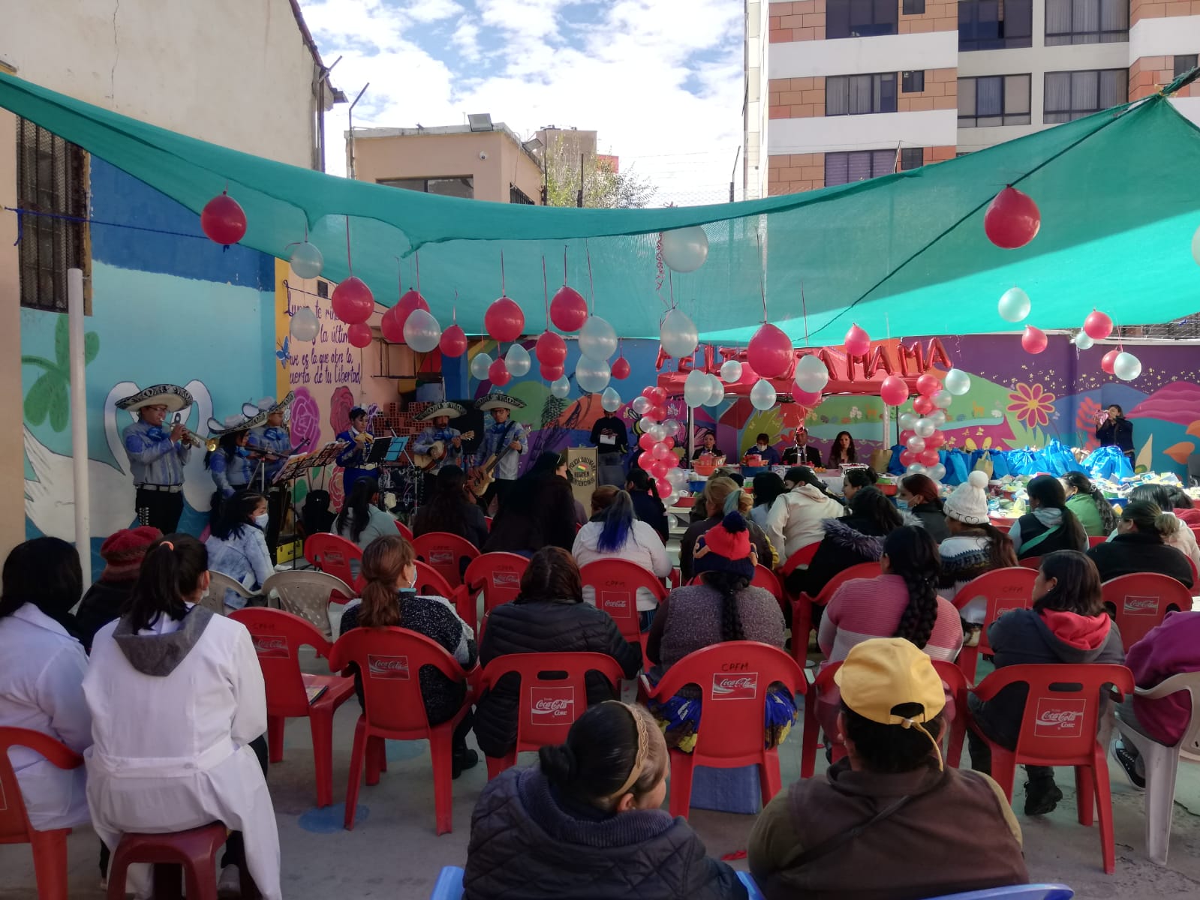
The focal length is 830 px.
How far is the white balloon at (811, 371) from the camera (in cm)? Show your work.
Opposite edges: (811, 354), (811, 392)
True span: about 30.3 cm
Span in pixels = 392 - 354 = 38 px
Depth = focal length * true span / span in pixels = 830 * 30.3 / 38 = 661.8 cm
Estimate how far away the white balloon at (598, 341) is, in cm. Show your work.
Opposite edges: (597, 316), (597, 361)
True span: about 34.8 cm
Span in pixels = 361 - 316 = 45 px
Depth = focal length * true span / span in pixels = 830 * 34.8 / 45 = 641.9 cm
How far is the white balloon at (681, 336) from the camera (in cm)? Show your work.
Opposite edges: (677, 309), (677, 358)
True span: about 35.7 cm
Span in pixels = 358 - 309 = 49 px
Depth = focal length * true span / span in pixels = 830 * 35.7 / 49 = 604.7 cm
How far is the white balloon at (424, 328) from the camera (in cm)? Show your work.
Opposite edges: (422, 309), (422, 353)
True span: about 32.5 cm
Span in pixels = 353 - 309 = 44 px
Depth = focal length * true span / span in pixels = 830 * 32.5 / 44 = 613.1 cm
